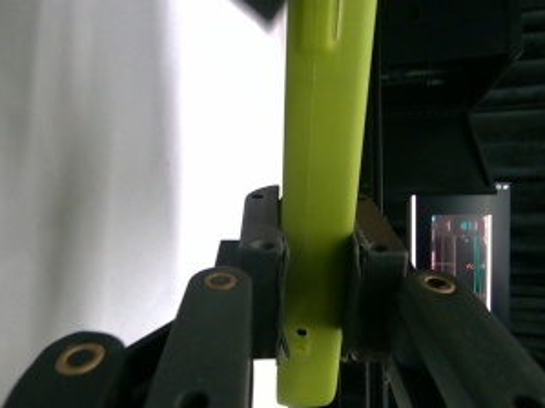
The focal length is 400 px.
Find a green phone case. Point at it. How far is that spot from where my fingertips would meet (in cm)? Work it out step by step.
Where the fingertips would meet: pixel (297, 212), depth ≈ 11.2 cm
Green phone case: pixel (332, 11), depth ≈ 6.9 cm
Ahead = object depth − fingertip depth = 6.9 − 11.2 = -4.3 cm
Right of the fingertips ≈ 0.3 cm
Down from the fingertips ≈ -3.8 cm
Distance = √(ahead² + right² + down²) = √((-4.3)² + 0.3² + (-3.8)²) = 5.7 cm
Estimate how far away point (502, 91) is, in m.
2.66
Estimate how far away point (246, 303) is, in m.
0.06
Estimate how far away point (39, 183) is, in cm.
12.6
